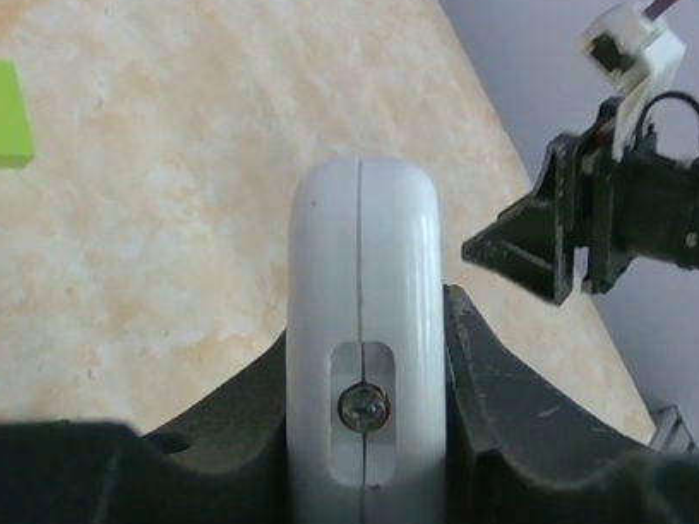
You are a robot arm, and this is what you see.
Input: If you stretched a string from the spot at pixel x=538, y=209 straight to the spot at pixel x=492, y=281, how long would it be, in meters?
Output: Close to 0.225 meters.
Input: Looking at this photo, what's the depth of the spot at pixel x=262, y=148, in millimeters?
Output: Depth: 483 millimeters.
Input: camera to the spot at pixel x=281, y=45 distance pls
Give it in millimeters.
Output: Approximately 544 millimeters.
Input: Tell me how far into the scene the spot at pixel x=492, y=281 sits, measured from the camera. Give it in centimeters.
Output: Close to 63.8 centimeters.
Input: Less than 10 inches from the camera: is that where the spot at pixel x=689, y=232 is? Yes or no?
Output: no
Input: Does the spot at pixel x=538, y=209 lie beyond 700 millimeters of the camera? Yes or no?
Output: no
